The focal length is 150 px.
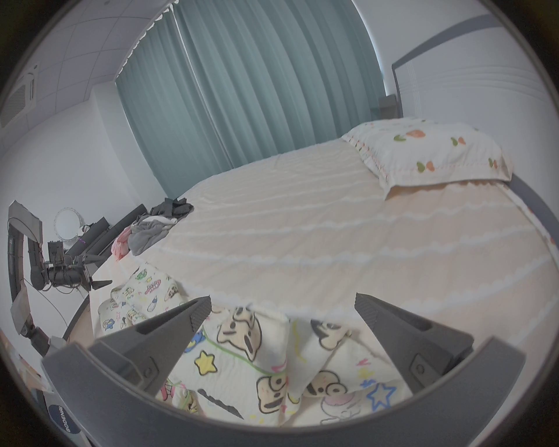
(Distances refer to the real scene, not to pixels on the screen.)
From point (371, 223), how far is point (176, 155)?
2.35 m

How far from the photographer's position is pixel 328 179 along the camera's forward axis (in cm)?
42.1

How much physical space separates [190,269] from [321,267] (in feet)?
0.89

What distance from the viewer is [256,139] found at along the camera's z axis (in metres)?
1.39

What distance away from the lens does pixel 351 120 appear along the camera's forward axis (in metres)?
1.12

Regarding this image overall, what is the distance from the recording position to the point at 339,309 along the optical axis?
144mm

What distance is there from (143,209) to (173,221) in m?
2.17

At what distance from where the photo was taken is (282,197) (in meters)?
0.42

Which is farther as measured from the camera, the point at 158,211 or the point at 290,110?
the point at 290,110

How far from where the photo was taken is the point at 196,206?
0.71 meters

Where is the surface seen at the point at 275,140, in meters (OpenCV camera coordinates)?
(-0.036, -0.807, 1.357)

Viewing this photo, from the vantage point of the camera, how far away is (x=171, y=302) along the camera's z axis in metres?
0.20

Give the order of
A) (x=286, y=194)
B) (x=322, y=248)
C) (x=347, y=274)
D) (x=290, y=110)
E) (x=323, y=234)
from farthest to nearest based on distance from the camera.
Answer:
(x=290, y=110)
(x=286, y=194)
(x=323, y=234)
(x=322, y=248)
(x=347, y=274)

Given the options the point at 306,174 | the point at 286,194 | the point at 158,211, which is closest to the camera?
the point at 286,194

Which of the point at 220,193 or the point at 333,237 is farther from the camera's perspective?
the point at 220,193

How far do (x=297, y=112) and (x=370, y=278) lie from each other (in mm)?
1447

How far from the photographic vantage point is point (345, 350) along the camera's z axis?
95 mm

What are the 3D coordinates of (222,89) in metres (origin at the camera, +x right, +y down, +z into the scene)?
(-0.561, -1.327, 1.127)

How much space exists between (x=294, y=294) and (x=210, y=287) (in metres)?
0.15

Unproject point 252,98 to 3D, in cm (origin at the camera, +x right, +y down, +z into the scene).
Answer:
(-24.9, -117.0, 114.1)

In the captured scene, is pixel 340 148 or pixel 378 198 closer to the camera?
pixel 378 198

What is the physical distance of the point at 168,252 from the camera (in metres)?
0.40

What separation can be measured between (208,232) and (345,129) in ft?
4.67
